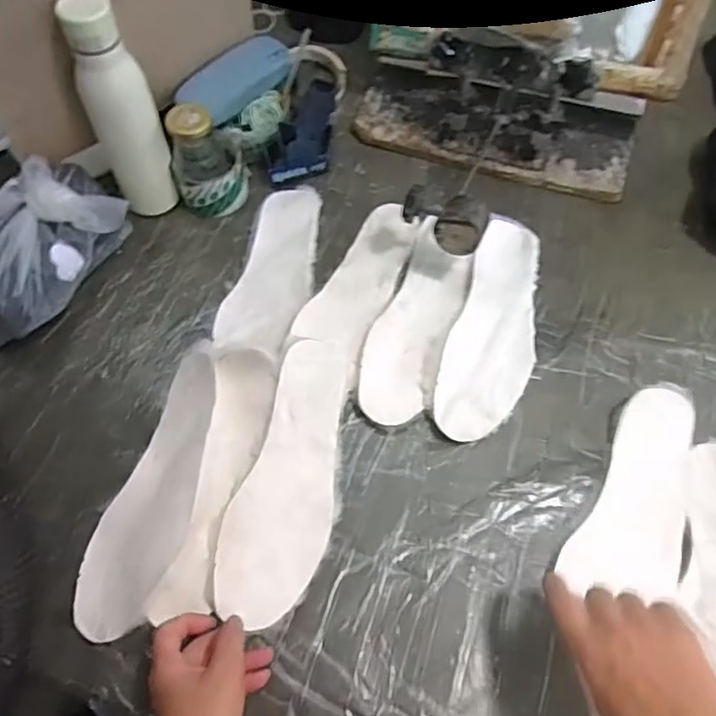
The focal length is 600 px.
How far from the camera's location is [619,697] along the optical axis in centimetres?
36.9

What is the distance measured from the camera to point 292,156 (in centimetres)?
73.0

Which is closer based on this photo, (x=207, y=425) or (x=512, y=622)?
(x=512, y=622)

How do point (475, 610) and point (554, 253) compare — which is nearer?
point (475, 610)

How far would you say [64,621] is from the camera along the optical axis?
511mm

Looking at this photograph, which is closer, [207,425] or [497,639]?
[497,639]

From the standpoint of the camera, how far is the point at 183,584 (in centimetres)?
52.3

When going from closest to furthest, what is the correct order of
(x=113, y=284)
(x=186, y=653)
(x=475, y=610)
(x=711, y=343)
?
(x=186, y=653) < (x=475, y=610) < (x=711, y=343) < (x=113, y=284)

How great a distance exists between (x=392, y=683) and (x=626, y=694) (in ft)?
0.649

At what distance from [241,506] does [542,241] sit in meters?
0.452

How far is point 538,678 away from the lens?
1.633ft

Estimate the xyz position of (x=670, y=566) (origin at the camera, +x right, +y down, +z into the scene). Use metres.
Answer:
(0.267, 0.178, 0.516)

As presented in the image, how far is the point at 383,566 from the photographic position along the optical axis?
1.777 ft

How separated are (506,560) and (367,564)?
125 mm

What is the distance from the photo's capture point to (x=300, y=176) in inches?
29.68

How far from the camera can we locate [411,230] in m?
0.700

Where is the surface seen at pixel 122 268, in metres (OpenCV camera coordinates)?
(-0.278, -0.105, 0.713)

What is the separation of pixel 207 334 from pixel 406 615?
350 millimetres

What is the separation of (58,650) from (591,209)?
0.717 meters

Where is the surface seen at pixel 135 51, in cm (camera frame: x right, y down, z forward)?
(-24.5, -33.7, 66.3)

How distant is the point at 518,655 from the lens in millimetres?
506

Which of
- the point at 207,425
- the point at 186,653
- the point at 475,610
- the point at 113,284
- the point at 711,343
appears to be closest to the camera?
the point at 186,653

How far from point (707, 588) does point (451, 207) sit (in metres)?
0.409
